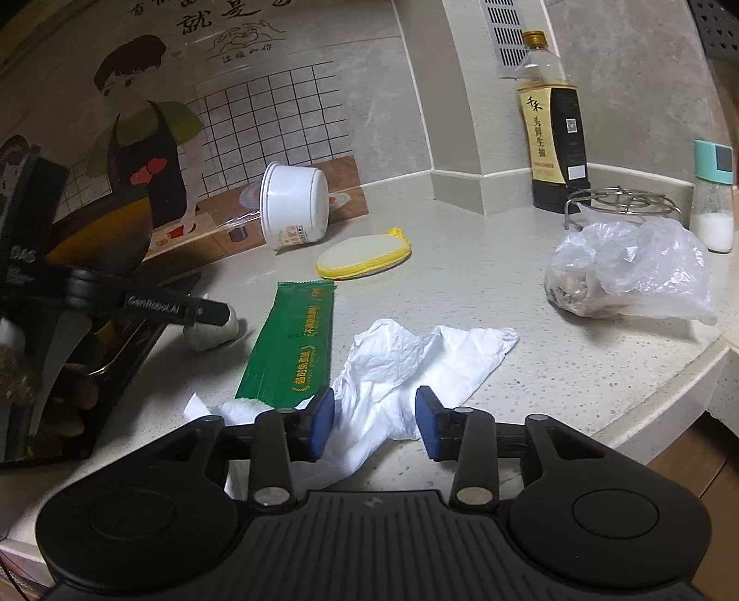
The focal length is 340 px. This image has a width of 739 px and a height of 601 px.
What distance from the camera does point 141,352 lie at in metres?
0.298

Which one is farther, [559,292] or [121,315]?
[559,292]

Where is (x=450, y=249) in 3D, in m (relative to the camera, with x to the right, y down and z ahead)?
(0.084, -0.070, 0.370)

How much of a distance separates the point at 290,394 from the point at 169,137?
58.4cm

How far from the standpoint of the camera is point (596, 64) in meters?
0.328

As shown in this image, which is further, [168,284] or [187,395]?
[168,284]

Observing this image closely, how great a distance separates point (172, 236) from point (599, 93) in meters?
0.783

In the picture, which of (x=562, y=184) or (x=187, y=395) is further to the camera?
(x=562, y=184)

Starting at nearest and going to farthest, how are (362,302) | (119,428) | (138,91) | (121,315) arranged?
(121,315) → (119,428) → (362,302) → (138,91)

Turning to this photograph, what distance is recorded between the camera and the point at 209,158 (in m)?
0.534

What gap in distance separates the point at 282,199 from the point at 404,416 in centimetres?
39.4

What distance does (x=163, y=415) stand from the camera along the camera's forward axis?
20.8cm

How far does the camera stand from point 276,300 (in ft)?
1.010

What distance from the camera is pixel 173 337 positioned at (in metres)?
0.330

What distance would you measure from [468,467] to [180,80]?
0.711 metres

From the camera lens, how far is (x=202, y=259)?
0.594m

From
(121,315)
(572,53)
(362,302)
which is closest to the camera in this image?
(121,315)

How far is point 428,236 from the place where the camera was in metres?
0.429

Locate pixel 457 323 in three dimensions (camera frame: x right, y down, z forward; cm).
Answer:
(5.8, 0.8, 23.4)

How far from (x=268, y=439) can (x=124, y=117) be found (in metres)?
0.713

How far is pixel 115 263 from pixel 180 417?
0.212 metres

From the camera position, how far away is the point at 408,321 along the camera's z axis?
9.93 inches

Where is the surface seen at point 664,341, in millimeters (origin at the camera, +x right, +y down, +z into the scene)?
(179, 17, 155)
